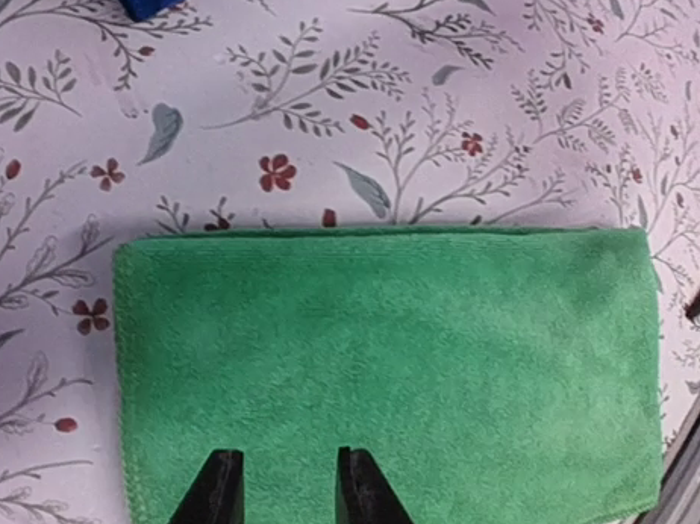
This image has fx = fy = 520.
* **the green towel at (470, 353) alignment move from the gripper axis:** right: 7.5 centimeters, down: 5.4 centimeters
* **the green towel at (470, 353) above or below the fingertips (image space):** above
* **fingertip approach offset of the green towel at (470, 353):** 9.5 centimeters
